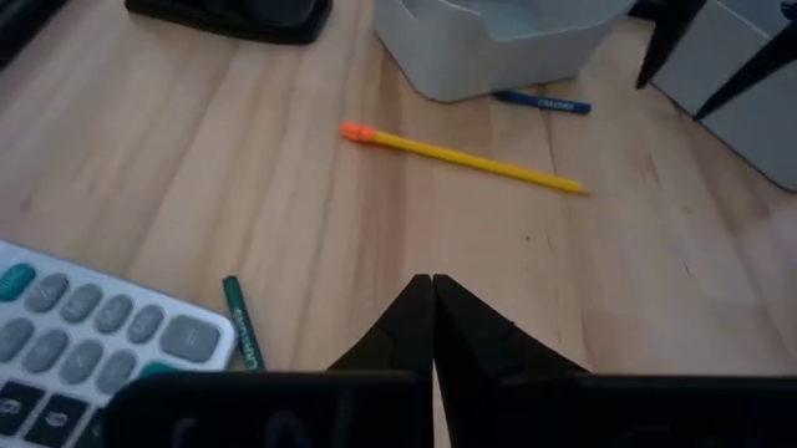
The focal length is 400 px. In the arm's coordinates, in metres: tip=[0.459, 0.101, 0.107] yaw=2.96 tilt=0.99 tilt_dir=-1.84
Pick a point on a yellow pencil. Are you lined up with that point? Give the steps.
Yellow pencil: at (461, 157)
Spot straight below the gripper: (392, 400)
Offset right in the image ≈ 0.045 m
Offset up in the image ≈ 0.161 m
Image right, in the arm's axes = (cos(yaw), sin(yaw)) = (cos(2.96), sin(2.96)) = (-0.984, 0.181)
Image up, in the arm's axes = (-sin(yaw), cos(yaw)) = (-0.181, -0.984)
Move = offset right × image right + offset up × image up = 0.045 × (-0.984, 0.181) + 0.161 × (-0.181, -0.984) = (-0.073, -0.150) m
Goal = tip + move = (0.459, 0.101) + (-0.073, -0.150) = (0.386, -0.049) m
Length of the move = √((-0.073)² + (-0.150)²) = 0.167 m
Lined up (within 0.02 m)? 0.167 ≥ 0.02, so no
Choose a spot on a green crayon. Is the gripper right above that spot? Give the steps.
Green crayon: at (240, 325)
Spot straight below the gripper: (392, 400)
Offset right in the image ≈ -0.078 m
Offset up in the image ≈ 0.029 m
Image right, in the arm's axes = (cos(yaw), sin(yaw)) = (cos(2.96), sin(2.96)) = (-0.984, 0.181)
Image up, in the arm's axes = (-sin(yaw), cos(yaw)) = (-0.181, -0.984)
Move = offset right × image right + offset up × image up = -0.078 × (-0.984, 0.181) + 0.029 × (-0.181, -0.984) = (0.072, -0.043) m
Goal = tip + move = (0.459, 0.101) + (0.072, -0.043) = (0.531, 0.058) m
Length of the move = √(0.072² + (-0.043)²) = 0.084 m
Lined up (within 0.02 m)? 0.084 ≥ 0.02, so no
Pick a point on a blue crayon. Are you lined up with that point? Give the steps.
Blue crayon: at (542, 102)
Spot straight below the gripper: (392, 400)
Offset right in the image ≈ 0.121 m
Offset up in the image ≈ 0.237 m
Image right, in the arm's axes = (cos(yaw), sin(yaw)) = (cos(2.96), sin(2.96)) = (-0.984, 0.181)
Image up, in the arm's axes = (-sin(yaw), cos(yaw)) = (-0.181, -0.984)
Move = offset right × image right + offset up × image up = 0.121 × (-0.984, 0.181) + 0.237 × (-0.181, -0.984) = (-0.162, -0.211) m
Goal = tip + move = (0.459, 0.101) + (-0.162, -0.211) = (0.297, -0.110) m
Length of the move = √((-0.162)² + (-0.211)²) = 0.266 m
Lined up (within 0.02 m)? 0.266 ≥ 0.02, so no
